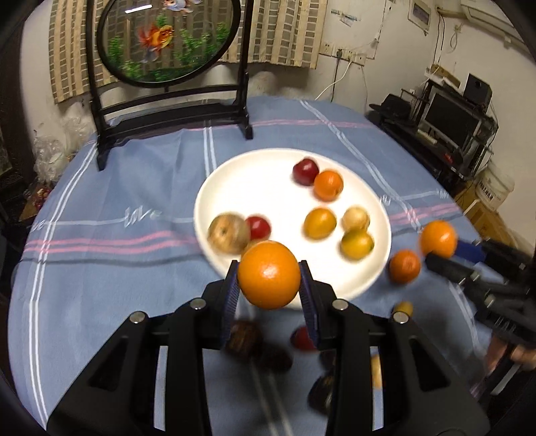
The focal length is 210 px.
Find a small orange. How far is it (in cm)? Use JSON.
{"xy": [268, 268], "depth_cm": 9.6}
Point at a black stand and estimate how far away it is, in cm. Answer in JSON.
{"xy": [192, 115], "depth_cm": 40.8}
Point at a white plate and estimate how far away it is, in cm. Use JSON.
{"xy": [252, 183], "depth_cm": 30.5}
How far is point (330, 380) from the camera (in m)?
0.13
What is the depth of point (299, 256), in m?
0.24
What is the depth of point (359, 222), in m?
0.24
